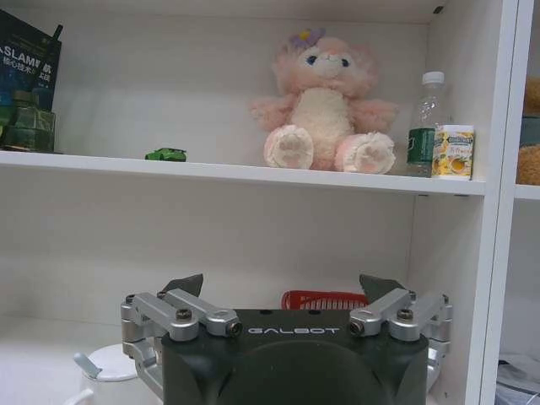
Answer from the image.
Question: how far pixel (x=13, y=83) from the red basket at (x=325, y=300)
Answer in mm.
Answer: approx. 729 millimeters

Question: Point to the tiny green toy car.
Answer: (x=164, y=154)

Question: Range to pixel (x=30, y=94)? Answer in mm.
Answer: approx. 590 millimeters

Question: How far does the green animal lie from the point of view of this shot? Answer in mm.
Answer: I can't find the green animal in this picture.

